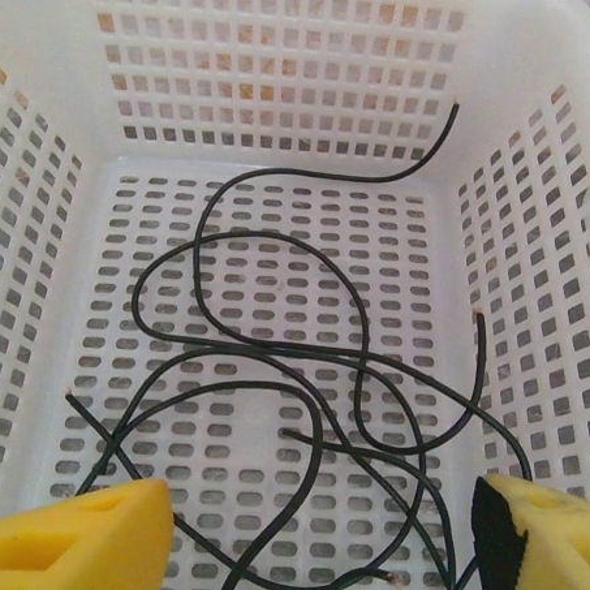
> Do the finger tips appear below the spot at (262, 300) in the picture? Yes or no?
Yes
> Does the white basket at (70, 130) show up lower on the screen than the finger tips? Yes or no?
No
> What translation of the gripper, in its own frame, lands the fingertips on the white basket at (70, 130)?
Left by 121 millimeters, then up by 44 millimeters, then forward by 193 millimeters
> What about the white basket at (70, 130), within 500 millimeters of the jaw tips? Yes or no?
Yes
